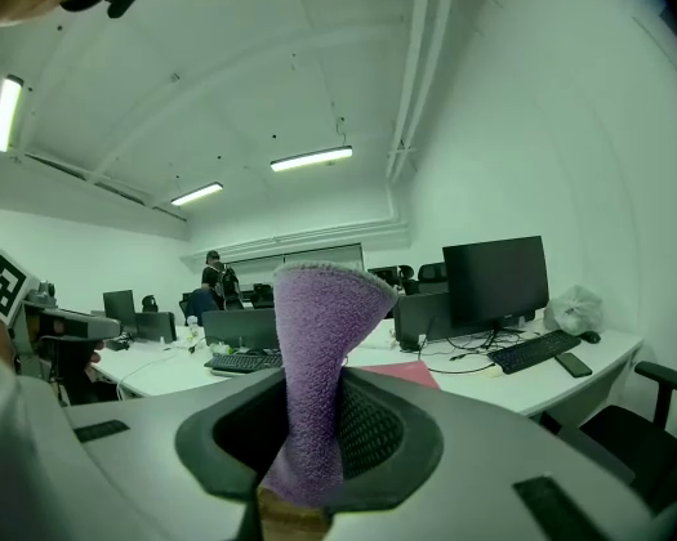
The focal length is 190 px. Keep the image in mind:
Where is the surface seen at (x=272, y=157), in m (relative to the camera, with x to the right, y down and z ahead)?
(-1.113, -1.993, 3.009)

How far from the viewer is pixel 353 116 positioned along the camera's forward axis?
237.8 centimetres

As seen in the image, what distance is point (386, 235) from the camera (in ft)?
12.93

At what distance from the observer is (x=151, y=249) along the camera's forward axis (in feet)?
10.16

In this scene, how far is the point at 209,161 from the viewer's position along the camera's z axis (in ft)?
8.91

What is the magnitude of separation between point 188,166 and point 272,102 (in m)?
2.02

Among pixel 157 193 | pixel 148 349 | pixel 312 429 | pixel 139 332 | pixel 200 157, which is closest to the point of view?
pixel 312 429

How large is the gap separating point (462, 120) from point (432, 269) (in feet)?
4.87

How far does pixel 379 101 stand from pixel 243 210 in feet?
11.34

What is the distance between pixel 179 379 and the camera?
2.092ft

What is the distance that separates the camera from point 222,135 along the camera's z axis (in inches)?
89.83

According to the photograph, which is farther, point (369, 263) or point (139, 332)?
point (369, 263)

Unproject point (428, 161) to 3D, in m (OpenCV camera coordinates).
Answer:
(1.288, -1.507, 2.438)

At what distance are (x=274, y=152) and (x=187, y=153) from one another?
4.899ft

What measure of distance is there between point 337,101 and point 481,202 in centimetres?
212.7

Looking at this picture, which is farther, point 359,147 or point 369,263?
point 369,263

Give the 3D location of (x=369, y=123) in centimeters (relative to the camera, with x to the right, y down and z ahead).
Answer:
(51.0, -219.0, 251.0)

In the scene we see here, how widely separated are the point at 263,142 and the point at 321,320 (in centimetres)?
347.6

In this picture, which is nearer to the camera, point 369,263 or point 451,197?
point 451,197

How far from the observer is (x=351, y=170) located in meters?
3.64

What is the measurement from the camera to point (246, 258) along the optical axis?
4.39 meters

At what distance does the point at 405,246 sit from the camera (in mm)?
3877

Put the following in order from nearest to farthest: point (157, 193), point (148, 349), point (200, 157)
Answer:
point (148, 349) → point (200, 157) → point (157, 193)
